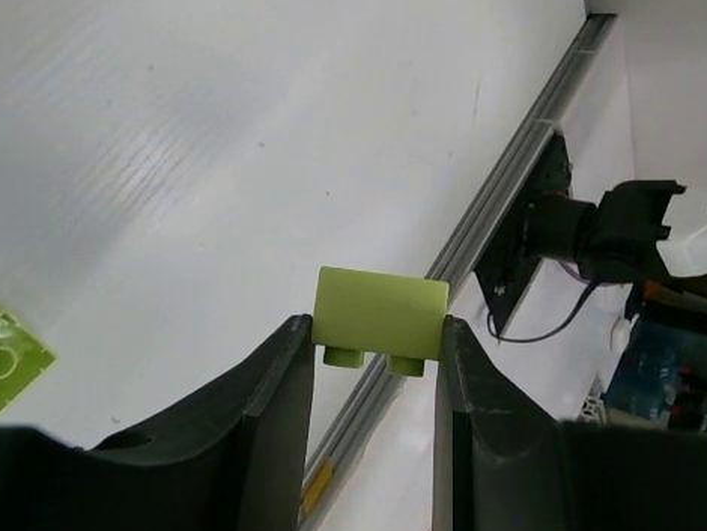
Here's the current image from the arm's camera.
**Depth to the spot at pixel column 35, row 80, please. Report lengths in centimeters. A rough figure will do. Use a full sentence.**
The distance between the lens and the spot at pixel column 35, row 80 is 23 centimeters.

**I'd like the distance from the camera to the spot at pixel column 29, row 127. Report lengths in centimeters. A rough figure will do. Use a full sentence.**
The range from the camera to the spot at pixel column 29, row 127 is 24 centimeters.

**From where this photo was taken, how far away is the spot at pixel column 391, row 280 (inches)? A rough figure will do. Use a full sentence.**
The spot at pixel column 391, row 280 has a depth from the camera of 5 inches.

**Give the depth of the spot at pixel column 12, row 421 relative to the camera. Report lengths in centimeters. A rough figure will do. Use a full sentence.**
The spot at pixel column 12, row 421 appears at a camera distance of 26 centimeters.

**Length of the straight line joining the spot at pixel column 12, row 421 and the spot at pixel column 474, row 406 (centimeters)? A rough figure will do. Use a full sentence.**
The Euclidean distance from the spot at pixel column 12, row 421 to the spot at pixel column 474, row 406 measures 24 centimeters.

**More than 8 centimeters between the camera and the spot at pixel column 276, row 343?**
yes

